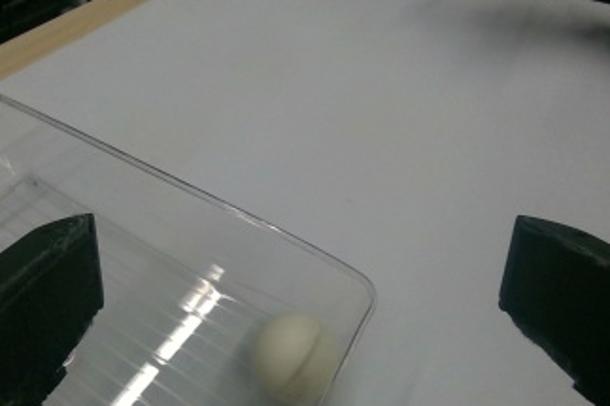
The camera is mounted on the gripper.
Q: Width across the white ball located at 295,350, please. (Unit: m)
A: roughly 0.037 m
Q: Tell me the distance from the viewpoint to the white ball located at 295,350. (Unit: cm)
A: Its depth is about 17.7 cm.
